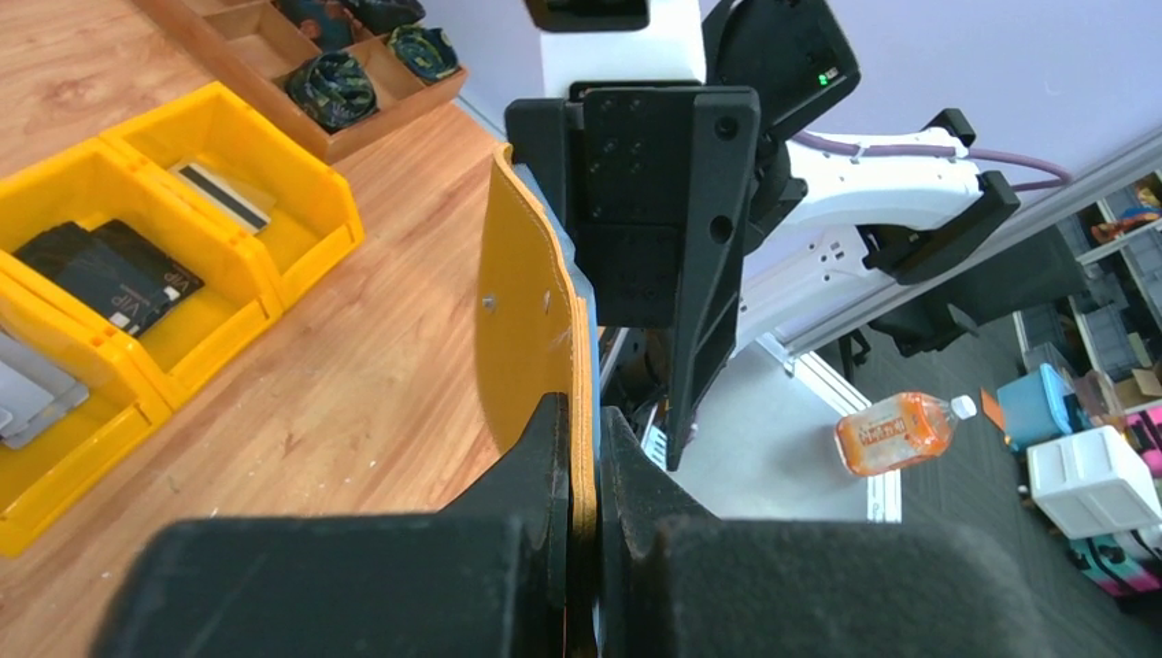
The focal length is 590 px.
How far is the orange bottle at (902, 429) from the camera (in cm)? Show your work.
Physical span ≈ 20.0 cm
Opposite edges: (840, 450), (974, 406)
Apparent span = sqrt((974 - 840)^2 + (450 - 406)^2) = 141 px
Distance = focal length * physical span / apparent span = 590 * 20.0 / 141 = 83.7 cm
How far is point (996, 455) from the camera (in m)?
3.314
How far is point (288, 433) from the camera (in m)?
0.502
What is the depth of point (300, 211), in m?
0.585
